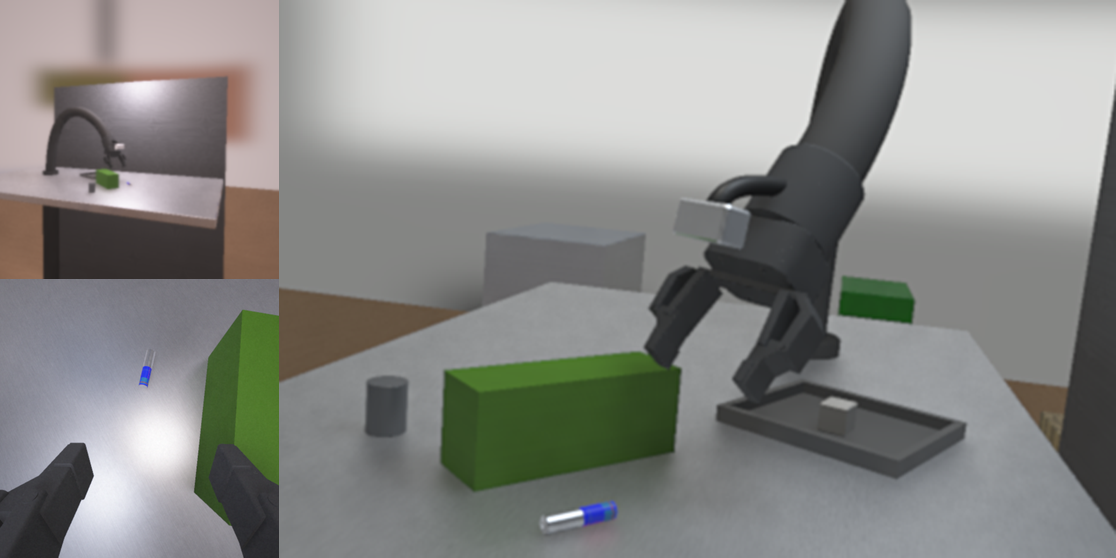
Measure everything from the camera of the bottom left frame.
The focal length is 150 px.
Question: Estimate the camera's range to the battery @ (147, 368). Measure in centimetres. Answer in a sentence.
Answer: Looking through the camera, the battery @ (147, 368) is about 16.0 cm away.

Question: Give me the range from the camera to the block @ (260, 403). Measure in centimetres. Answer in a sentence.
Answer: From the lens, the block @ (260, 403) is about 9.6 cm away.

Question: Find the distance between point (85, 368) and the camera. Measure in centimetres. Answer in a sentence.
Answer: The distance from the camera to point (85, 368) is 17.4 cm.

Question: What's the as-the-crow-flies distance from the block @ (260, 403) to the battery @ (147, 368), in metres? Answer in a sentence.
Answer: The estimated distance from the battery @ (147, 368) to the block @ (260, 403) is 0.108 m.

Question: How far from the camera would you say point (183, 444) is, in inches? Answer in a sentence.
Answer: The z-distance from the camera to point (183, 444) is 6.0 in.

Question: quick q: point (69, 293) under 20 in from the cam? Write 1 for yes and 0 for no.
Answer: 1

